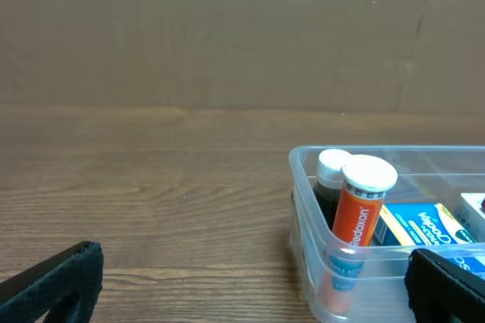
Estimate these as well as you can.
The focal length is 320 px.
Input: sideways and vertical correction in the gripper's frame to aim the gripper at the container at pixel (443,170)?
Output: 199 millimeters right; 96 millimeters down.
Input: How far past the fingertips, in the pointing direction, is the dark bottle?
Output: Around 154 millimeters.
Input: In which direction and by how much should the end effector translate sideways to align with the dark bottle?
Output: 63 millimeters right.
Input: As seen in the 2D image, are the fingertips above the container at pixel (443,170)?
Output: No.
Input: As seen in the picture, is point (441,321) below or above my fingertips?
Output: Below.
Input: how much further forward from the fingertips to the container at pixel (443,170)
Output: Around 218 millimeters.
